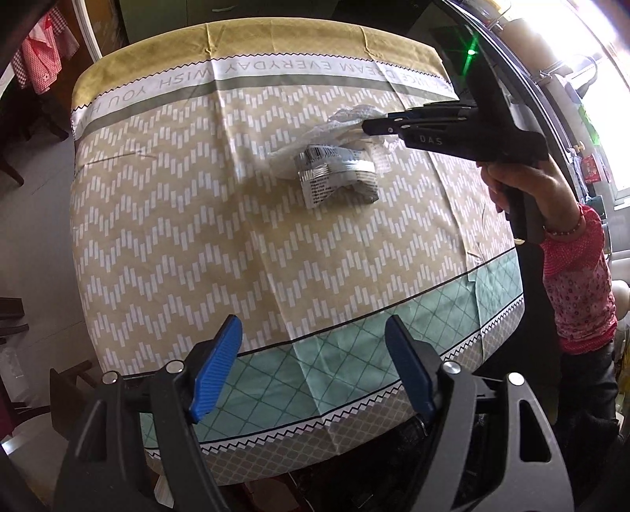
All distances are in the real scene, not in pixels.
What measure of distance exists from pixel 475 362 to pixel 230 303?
1.038 ft

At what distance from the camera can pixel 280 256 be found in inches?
8.11

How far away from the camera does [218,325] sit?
186 mm

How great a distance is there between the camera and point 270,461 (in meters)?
0.176

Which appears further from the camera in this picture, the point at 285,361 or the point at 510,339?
the point at 510,339

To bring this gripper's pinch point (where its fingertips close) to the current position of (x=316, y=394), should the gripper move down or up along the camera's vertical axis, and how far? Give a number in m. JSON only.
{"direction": "down", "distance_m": 0.091}

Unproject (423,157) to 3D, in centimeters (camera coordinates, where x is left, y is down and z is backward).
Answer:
(-14.1, -12.9, -26.8)

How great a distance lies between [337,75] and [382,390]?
0.384 metres

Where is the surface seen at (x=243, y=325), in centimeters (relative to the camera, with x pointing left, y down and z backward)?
(5.8, 5.6, -19.2)

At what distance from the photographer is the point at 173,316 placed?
0.176 meters

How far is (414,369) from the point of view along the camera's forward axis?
0.084 metres

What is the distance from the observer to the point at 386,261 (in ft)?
0.766

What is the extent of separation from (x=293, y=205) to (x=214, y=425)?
21.9cm

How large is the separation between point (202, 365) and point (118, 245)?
168 mm

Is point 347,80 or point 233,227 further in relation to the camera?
point 347,80

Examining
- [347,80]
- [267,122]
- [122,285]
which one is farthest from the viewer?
[347,80]

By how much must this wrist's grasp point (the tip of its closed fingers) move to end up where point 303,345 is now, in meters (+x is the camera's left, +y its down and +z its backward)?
(0.008, 0.042, -0.071)

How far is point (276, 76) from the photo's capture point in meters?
0.230

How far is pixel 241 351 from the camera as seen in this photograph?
0.188 m

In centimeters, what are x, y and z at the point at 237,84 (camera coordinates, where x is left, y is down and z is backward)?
(8.7, -19.9, -21.5)

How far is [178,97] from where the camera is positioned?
7.74 inches

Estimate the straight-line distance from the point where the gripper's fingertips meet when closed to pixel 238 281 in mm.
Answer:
91

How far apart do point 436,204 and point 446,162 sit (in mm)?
77

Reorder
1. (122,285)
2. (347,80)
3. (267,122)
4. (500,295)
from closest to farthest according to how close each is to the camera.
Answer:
(122,285), (267,122), (347,80), (500,295)

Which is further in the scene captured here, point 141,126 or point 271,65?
point 271,65

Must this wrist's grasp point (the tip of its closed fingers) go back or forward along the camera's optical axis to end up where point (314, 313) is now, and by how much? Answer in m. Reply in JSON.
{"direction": "forward", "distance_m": 0.078}

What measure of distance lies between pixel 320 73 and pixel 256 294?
0.913ft
